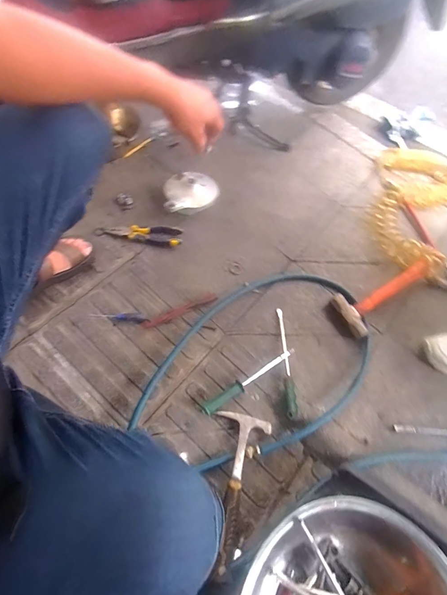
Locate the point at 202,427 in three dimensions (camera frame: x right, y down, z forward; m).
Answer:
(-0.043, 0.269, 0.699)

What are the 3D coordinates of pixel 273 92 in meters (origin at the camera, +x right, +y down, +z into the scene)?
(0.192, -0.786, 1.244)

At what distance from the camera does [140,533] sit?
275 mm

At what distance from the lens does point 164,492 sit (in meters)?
0.294

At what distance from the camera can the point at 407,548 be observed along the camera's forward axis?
0.591 m

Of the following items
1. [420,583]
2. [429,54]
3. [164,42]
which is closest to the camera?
[420,583]

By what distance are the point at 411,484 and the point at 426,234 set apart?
74.7cm

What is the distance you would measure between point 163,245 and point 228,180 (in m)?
0.317

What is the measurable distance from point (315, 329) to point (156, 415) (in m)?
0.433

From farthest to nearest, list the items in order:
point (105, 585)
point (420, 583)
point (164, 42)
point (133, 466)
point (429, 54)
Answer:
point (429, 54) → point (164, 42) → point (420, 583) → point (133, 466) → point (105, 585)

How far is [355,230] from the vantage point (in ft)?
3.333

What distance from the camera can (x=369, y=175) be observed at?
1132mm

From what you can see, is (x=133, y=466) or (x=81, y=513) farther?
(x=133, y=466)

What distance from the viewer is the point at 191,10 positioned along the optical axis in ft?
2.798

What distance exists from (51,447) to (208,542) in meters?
0.185

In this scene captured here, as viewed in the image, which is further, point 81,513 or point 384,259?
point 384,259

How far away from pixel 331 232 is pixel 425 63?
41.98 inches

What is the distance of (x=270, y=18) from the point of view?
2.543ft

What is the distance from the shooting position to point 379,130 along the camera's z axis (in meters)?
1.271

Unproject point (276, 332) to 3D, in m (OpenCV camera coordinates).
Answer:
(0.130, 0.086, 0.826)

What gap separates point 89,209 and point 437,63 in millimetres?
1607

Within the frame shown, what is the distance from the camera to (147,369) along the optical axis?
716 mm
